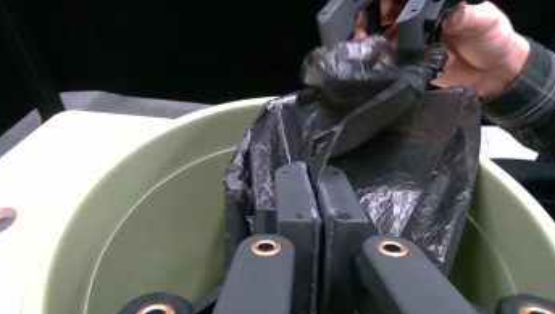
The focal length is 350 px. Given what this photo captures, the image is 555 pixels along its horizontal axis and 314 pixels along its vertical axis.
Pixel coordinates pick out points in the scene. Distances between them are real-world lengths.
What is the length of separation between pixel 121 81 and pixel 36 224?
1309 millimetres

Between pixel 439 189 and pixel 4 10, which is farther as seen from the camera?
pixel 4 10

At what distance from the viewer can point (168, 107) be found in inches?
67.16

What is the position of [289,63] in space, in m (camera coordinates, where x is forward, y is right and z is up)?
(1.364, 0.046, 0.360)

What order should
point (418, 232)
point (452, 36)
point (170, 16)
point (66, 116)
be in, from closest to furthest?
point (418, 232) < point (452, 36) < point (66, 116) < point (170, 16)

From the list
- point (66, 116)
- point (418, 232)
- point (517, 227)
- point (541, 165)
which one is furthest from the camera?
point (66, 116)

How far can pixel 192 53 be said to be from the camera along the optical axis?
55.69 inches

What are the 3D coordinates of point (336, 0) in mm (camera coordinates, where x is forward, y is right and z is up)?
(214, 35, 94)

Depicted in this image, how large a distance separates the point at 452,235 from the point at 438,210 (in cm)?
1.0

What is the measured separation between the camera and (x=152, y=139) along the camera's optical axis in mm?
201

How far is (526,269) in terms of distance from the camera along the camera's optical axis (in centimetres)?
15.3

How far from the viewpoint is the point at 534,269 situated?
0.148 m

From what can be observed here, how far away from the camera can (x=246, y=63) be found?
1.399 m

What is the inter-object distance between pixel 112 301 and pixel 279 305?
0.149 metres

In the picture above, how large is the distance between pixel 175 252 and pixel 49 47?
1.664 m

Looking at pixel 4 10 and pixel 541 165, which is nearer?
pixel 541 165

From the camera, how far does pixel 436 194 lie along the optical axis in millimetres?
132

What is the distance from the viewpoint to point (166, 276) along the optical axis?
0.729ft

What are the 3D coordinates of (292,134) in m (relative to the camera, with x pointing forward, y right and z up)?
(0.148, 0.006, 0.009)

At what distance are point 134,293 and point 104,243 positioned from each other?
37mm

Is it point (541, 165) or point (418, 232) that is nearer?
point (418, 232)

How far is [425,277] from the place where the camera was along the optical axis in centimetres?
6.0
